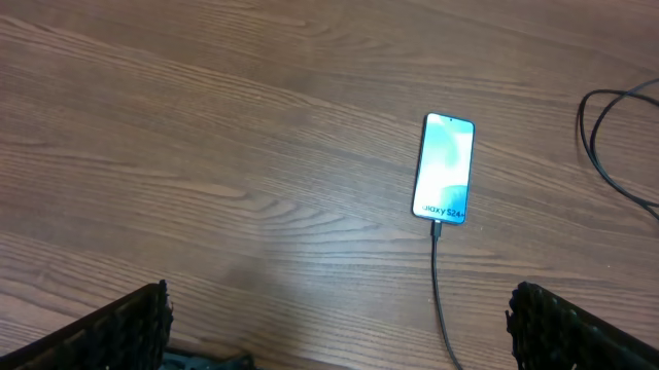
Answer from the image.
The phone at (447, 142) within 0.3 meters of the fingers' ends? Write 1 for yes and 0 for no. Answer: 0
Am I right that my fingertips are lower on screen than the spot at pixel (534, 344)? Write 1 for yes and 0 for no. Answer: 0
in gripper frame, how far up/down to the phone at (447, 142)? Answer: down by 0.086 meters
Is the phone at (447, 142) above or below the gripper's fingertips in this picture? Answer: above
